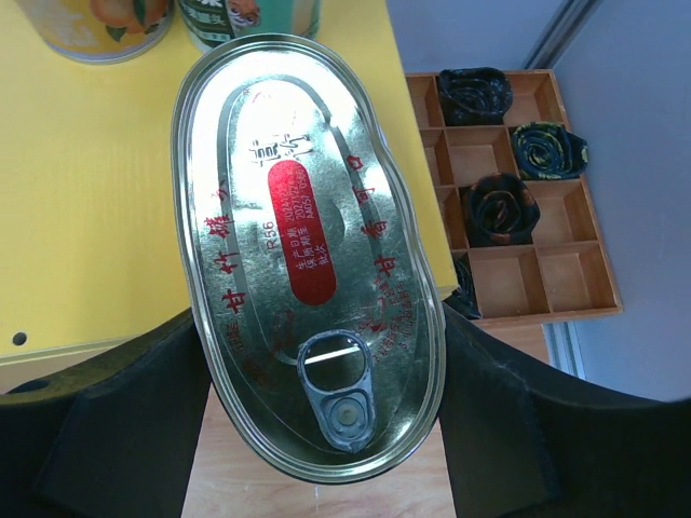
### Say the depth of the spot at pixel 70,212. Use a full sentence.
The spot at pixel 70,212 has a depth from the camera of 0.170 m.

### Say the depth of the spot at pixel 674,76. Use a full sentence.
The spot at pixel 674,76 has a depth from the camera of 0.406 m.

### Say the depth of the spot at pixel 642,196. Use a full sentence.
The spot at pixel 642,196 has a depth from the camera of 0.452 m.

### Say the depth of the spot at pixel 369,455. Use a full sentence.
The spot at pixel 369,455 has a depth from the camera of 0.110 m.

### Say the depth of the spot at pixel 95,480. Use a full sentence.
The spot at pixel 95,480 has a depth from the camera of 0.073 m.

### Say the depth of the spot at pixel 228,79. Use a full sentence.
The spot at pixel 228,79 has a depth from the camera of 0.138 m.

